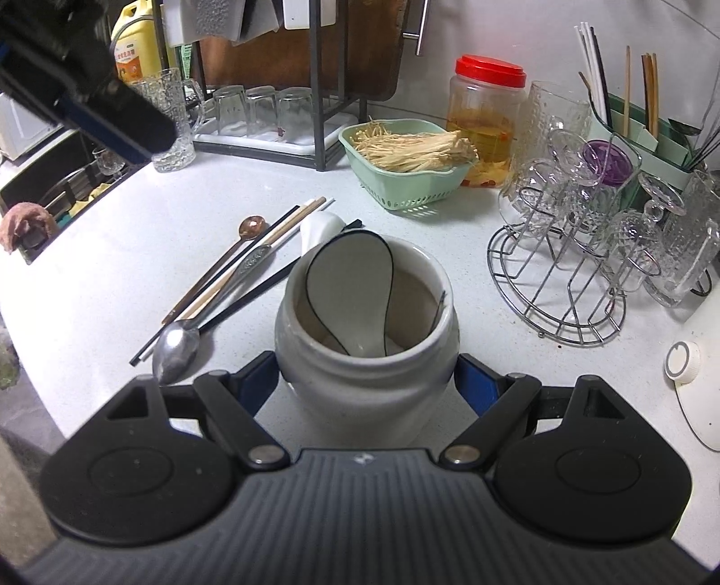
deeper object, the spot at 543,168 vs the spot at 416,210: the spot at 416,210
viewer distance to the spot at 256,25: 0.334 m
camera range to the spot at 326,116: 0.397 m
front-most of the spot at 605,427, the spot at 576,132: the spot at 605,427
